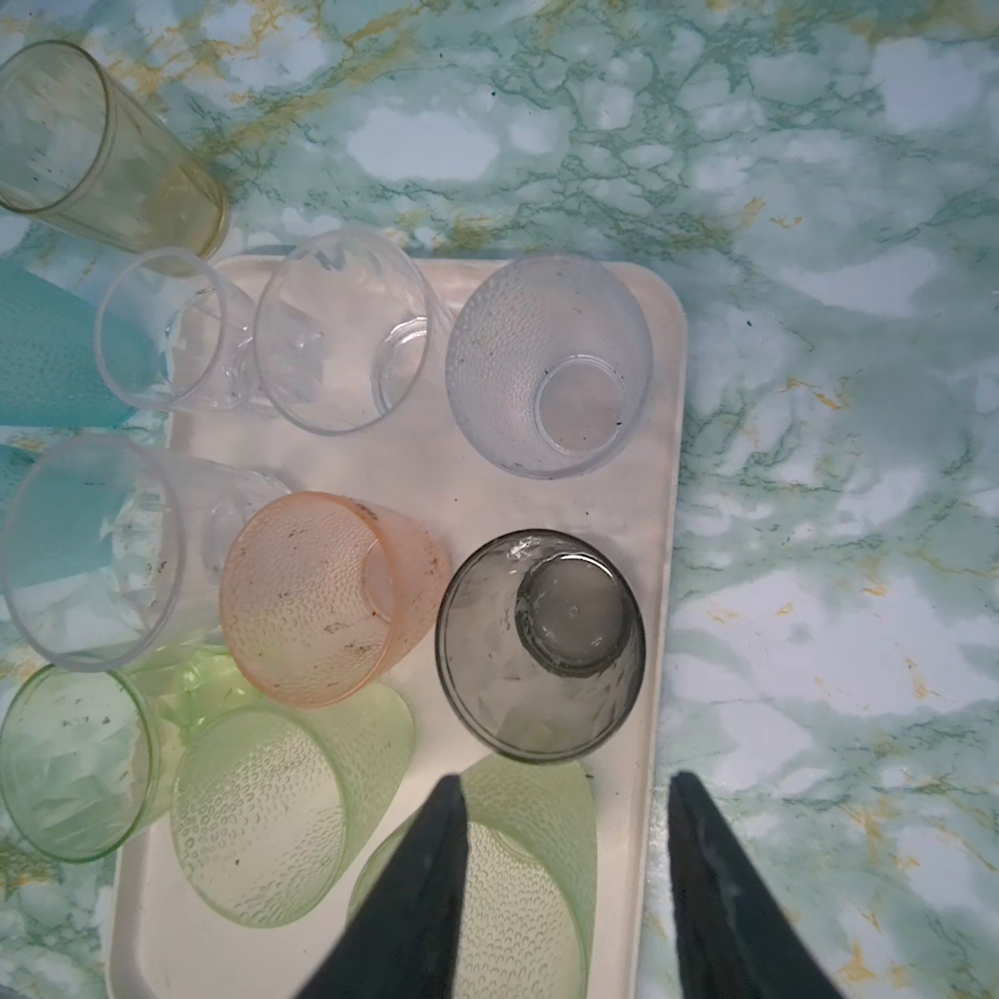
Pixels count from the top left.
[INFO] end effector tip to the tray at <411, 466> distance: 213 mm
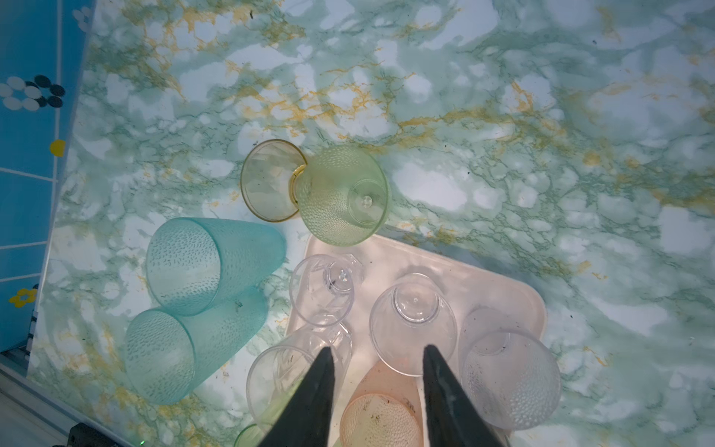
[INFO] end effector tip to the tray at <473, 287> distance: 209 mm
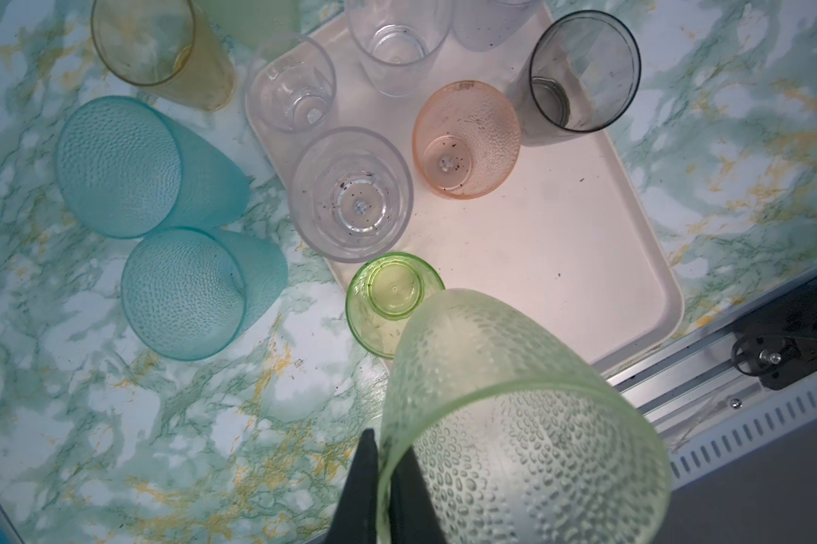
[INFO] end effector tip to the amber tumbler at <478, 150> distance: 250 mm
